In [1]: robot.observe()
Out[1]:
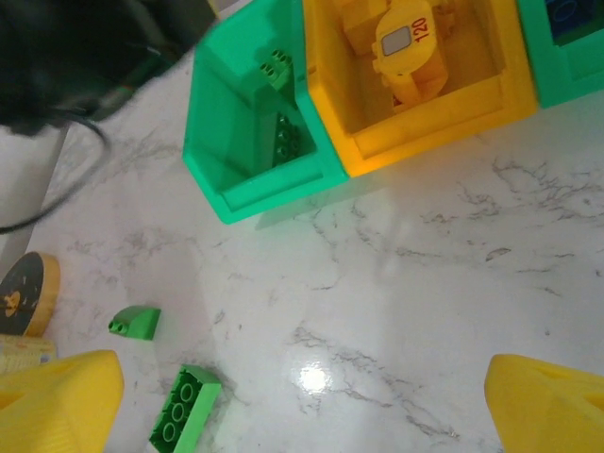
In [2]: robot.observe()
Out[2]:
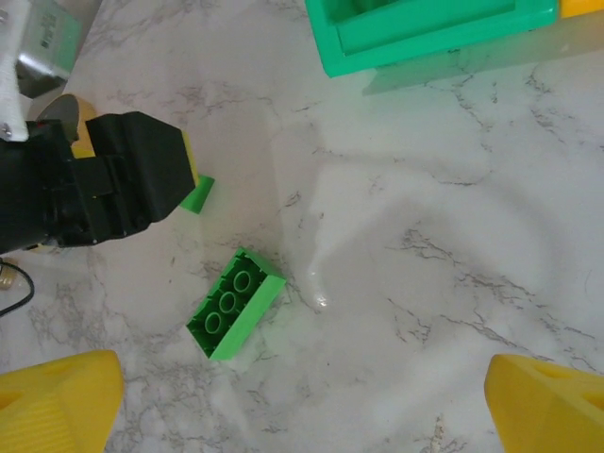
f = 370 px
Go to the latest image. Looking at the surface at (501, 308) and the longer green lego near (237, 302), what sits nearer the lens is the surface at (501, 308).
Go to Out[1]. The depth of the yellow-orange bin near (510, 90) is 208 mm.
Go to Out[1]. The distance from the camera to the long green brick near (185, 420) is 285 mm.
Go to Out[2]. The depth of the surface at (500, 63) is 203 mm.
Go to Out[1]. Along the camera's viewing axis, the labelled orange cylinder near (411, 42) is 237 mm out.
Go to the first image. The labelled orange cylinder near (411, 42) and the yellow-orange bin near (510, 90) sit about 69 mm from each other.
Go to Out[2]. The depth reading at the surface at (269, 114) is 288 mm.
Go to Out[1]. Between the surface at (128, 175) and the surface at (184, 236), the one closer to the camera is the surface at (184, 236).
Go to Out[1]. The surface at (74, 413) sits 76 mm from the camera.
